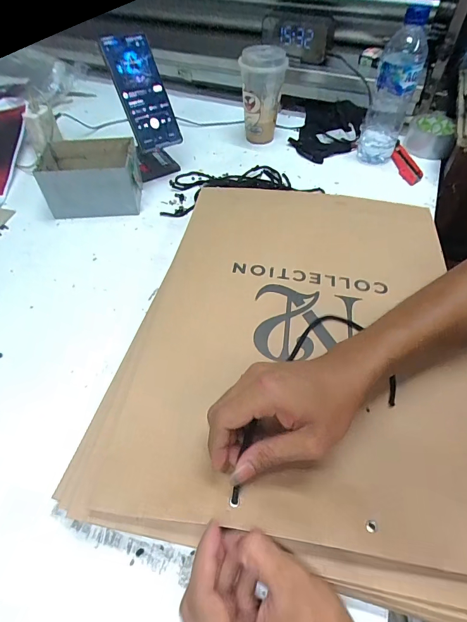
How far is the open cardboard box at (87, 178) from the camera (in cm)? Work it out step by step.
Edge pixels: (34, 178), (141, 178)
Actual span ≈ 17.3 cm
Apparent span = 141 − 34 = 107 px
Focal length ≈ 350 px
Distance = focal length × actual span / apparent span = 350 × 17.3 / 107 = 56.6 cm
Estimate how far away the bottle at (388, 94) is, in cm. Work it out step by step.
Edge pixels: (422, 6), (369, 164)
Actual span ≈ 28.0 cm
Apparent span = √((422 − 369)² + (164 − 6)²) = 167 px
Distance = focal length × actual span / apparent span = 350 × 28.0 / 167 = 58.7 cm
